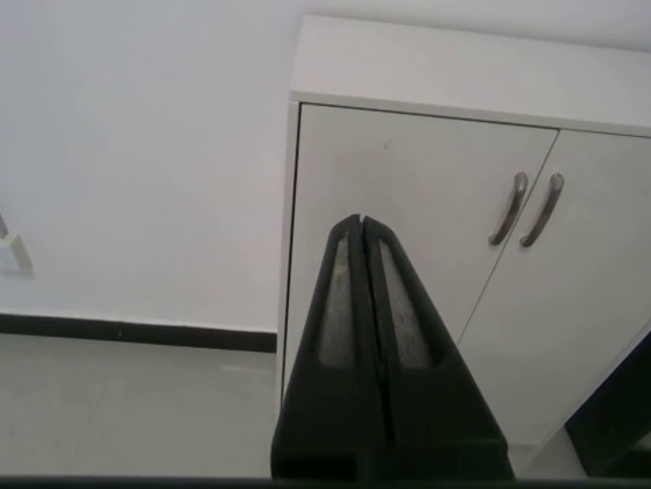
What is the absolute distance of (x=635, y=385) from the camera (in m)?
0.758

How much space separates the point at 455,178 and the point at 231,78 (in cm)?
36.6

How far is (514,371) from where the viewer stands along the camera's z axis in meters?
0.626

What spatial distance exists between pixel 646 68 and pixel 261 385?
0.831 meters

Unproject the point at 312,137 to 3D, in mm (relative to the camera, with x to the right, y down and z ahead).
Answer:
(-11, -90, 379)

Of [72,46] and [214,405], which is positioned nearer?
[72,46]

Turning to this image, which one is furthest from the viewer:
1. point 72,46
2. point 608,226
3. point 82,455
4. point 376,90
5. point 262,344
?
point 262,344

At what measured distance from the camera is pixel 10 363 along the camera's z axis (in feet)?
3.039

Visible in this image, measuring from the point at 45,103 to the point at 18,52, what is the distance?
7.1cm

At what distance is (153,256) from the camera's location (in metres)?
0.830

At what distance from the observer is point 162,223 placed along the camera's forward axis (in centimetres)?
77.9

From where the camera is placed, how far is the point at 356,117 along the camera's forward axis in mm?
369

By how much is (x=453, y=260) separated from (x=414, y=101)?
0.189 m

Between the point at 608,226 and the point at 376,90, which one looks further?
the point at 608,226

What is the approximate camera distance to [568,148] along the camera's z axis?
0.399 metres

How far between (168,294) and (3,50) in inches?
18.81

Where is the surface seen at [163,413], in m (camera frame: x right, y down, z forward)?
(-0.319, 0.333, 0.876)

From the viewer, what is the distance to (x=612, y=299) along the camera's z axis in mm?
532

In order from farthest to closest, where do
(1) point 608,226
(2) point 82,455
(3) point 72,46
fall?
(2) point 82,455 > (3) point 72,46 > (1) point 608,226

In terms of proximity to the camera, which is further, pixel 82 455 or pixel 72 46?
pixel 82 455

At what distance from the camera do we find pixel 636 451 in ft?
2.554

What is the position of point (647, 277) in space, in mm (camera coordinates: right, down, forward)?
(369, 38, 509)

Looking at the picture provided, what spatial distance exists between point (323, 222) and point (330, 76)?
5.23 inches
